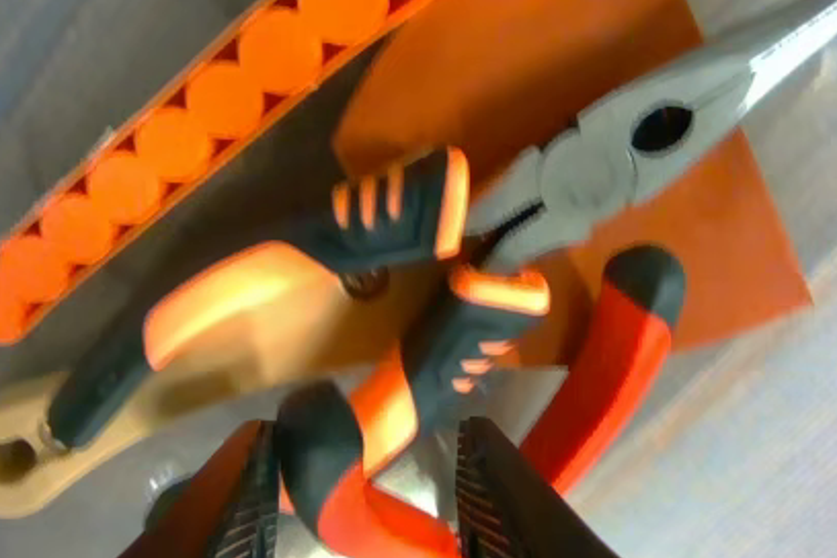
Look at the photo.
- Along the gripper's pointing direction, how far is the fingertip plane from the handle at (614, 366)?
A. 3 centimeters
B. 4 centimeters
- A.
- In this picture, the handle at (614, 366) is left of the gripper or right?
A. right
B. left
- A.
